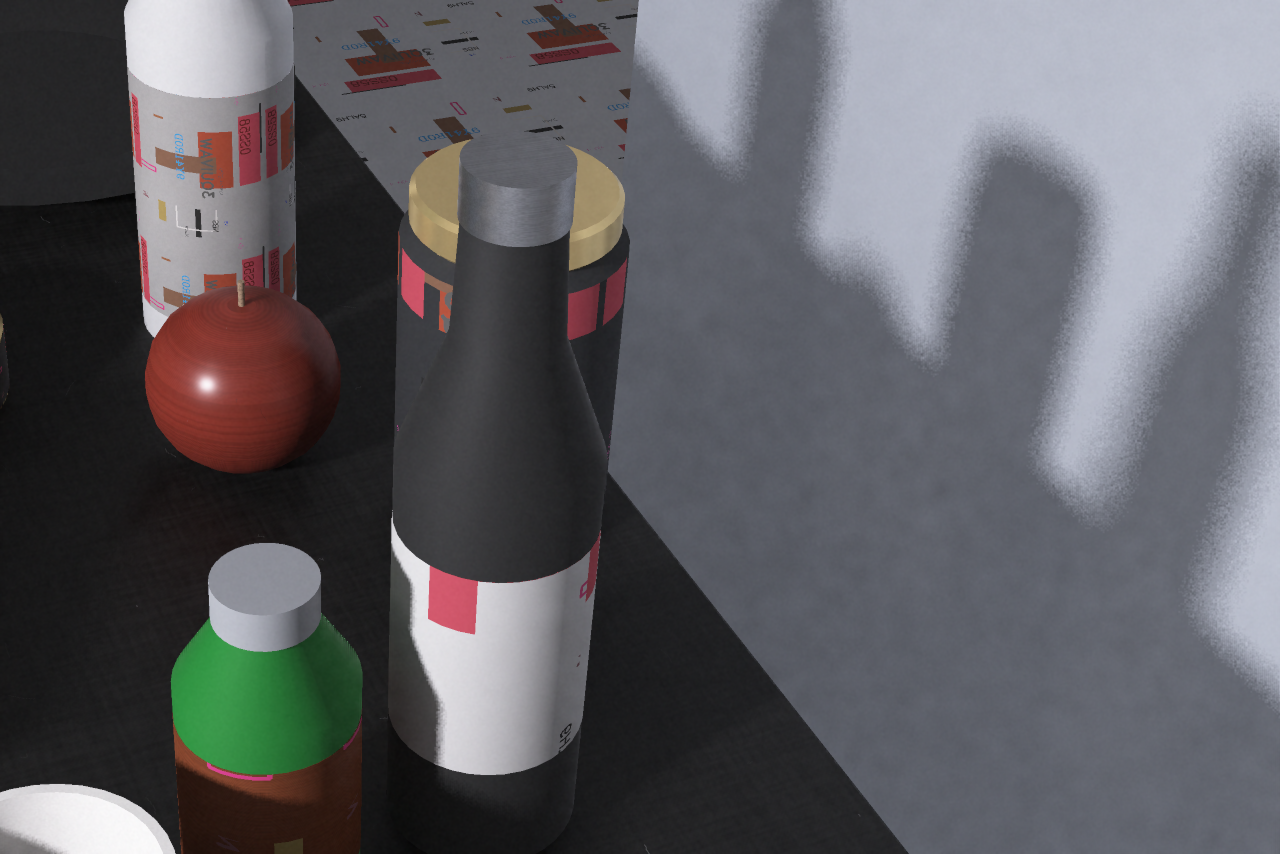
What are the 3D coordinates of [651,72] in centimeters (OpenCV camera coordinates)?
(0.8, -23.6, 137.6)

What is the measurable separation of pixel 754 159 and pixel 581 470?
741 mm

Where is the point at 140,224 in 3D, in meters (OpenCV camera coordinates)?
(-0.199, -0.081, 0.824)

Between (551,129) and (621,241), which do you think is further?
(551,129)

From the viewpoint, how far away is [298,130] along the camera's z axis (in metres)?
1.001

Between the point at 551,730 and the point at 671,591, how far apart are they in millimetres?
145

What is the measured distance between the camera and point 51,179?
92.3cm

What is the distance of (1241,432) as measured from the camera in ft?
3.072

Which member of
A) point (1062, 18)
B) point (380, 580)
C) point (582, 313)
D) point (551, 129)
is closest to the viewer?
point (582, 313)

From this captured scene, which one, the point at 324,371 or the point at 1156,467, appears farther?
the point at 1156,467

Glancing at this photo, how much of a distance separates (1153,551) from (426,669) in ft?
1.708

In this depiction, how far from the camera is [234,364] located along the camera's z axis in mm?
740

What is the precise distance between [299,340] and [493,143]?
24.3cm

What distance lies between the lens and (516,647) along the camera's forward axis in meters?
0.584

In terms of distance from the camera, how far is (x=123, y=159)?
0.950 meters

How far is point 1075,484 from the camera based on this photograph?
105.6cm

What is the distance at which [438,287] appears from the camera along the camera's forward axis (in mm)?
688
